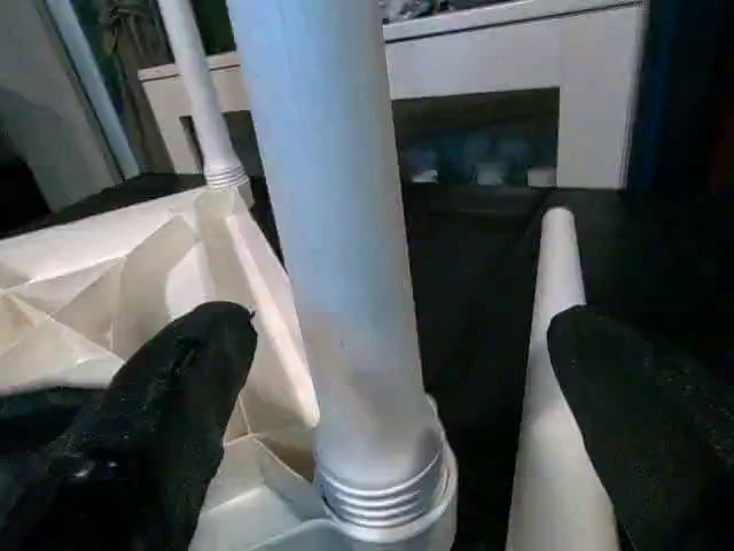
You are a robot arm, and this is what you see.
What's the z-distance of the surface at (500, 507) from the camera in cm? around 22.9 centimetres
